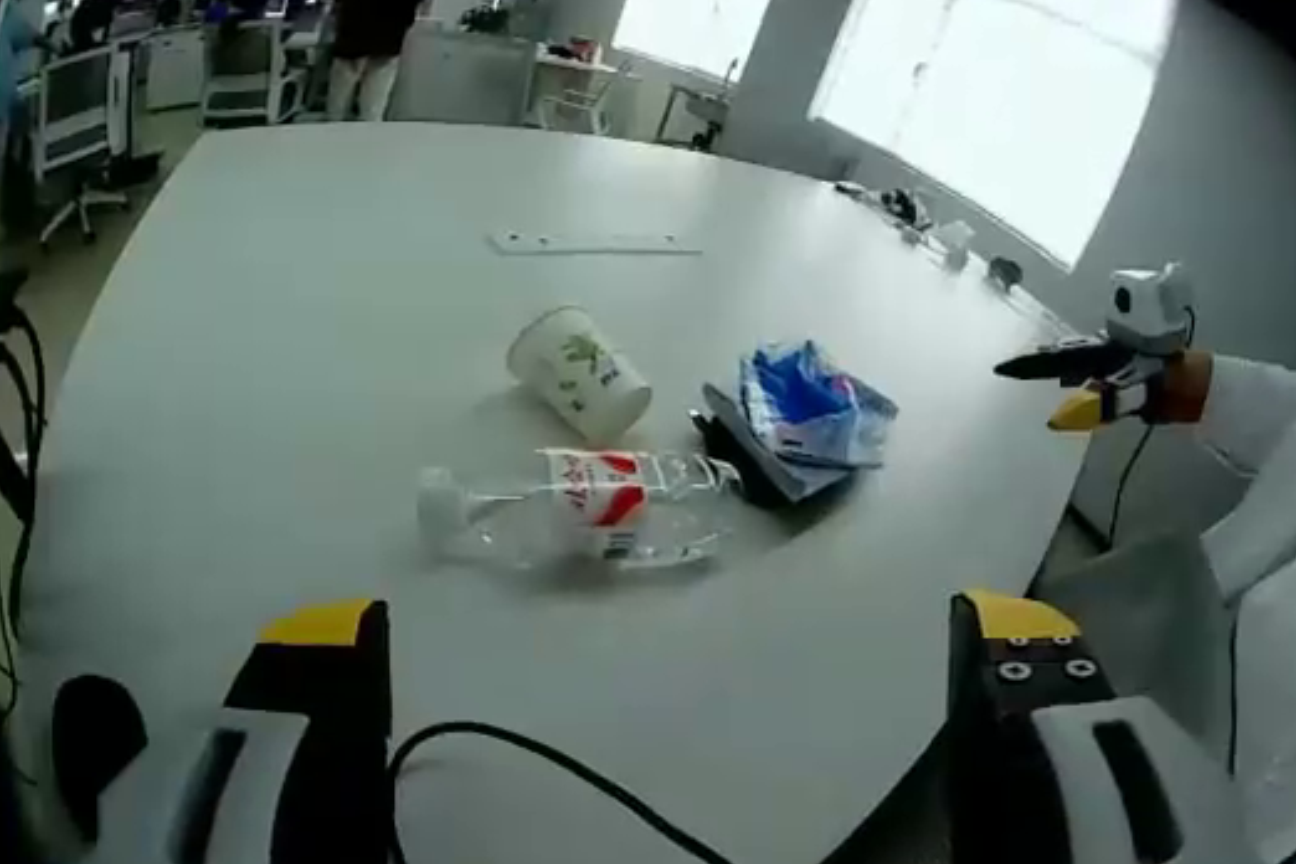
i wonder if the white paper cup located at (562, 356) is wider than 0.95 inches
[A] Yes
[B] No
[A] Yes
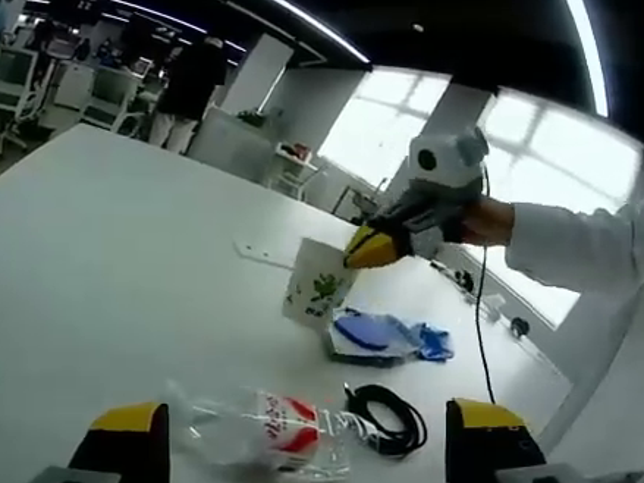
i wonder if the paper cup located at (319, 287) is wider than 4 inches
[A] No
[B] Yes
[A] No
